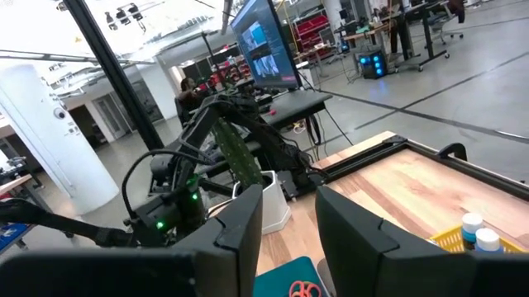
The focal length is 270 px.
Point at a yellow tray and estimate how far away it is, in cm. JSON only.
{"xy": [449, 239], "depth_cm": 48.2}
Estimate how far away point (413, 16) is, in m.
4.604
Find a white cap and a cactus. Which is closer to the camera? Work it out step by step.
White cap: at (488, 238), depth ~ 39.6 cm
Cactus: at (232, 145), depth ~ 70.5 cm
Compare the depths: 39.6 < 70.5
Closer: white cap
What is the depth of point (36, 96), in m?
3.524
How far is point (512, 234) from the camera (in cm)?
49.3
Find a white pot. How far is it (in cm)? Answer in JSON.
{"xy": [276, 209], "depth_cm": 74.9}
